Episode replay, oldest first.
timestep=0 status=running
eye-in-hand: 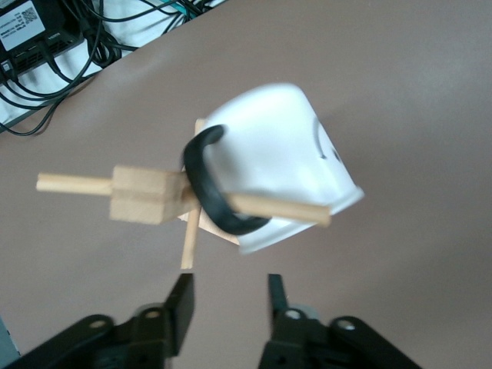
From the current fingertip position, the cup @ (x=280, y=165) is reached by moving 3cm right, 7cm up and 2cm forward.
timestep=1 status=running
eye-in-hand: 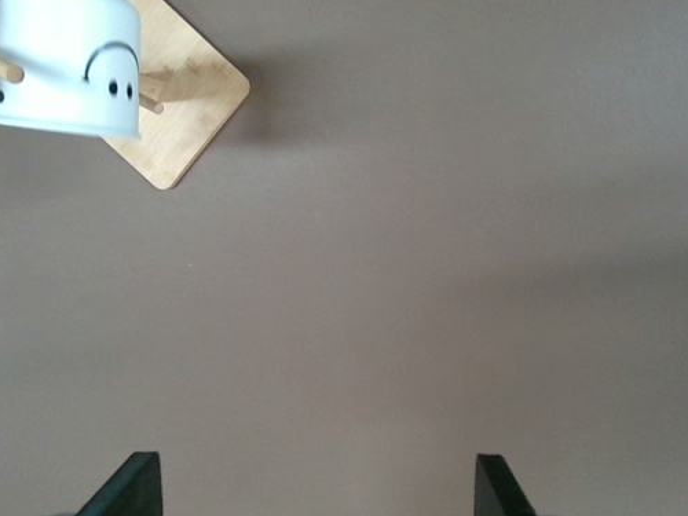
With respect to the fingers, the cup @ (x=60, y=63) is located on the left.
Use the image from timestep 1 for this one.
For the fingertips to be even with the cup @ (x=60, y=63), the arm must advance 16cm.
